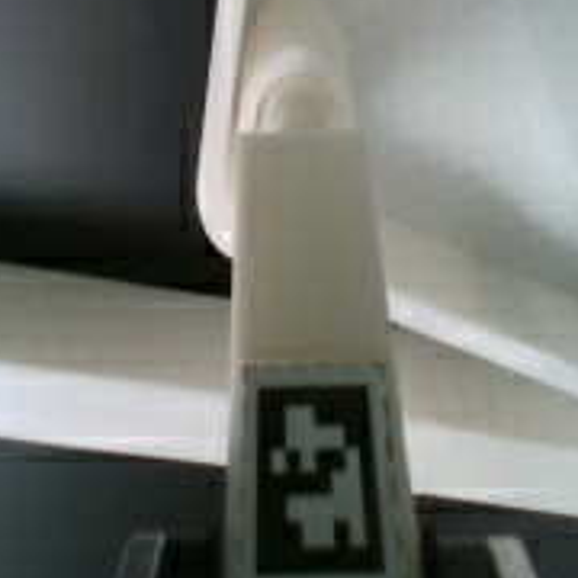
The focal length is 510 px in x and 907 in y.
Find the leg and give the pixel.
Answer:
(316, 335)

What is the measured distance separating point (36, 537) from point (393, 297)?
0.605 ft

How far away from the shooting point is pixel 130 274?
0.191m

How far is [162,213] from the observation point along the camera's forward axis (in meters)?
0.183

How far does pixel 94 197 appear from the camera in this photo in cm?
18.0

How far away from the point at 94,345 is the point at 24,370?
0.022 m

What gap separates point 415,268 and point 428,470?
0.045 metres

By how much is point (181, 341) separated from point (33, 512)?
0.109 meters

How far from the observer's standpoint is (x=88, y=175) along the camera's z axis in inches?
6.96

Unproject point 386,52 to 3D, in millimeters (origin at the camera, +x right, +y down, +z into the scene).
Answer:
(31, -42, 163)

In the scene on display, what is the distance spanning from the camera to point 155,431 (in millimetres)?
178

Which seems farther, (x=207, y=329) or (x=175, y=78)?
(x=207, y=329)

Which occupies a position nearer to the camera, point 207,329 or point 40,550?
point 207,329

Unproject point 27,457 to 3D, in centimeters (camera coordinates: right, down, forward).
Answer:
(-11.5, 4.2, 22.3)

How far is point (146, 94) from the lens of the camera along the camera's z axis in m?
0.167

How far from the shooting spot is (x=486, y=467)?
191 millimetres

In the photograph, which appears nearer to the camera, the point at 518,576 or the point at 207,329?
the point at 518,576

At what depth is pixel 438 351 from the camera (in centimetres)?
19.6
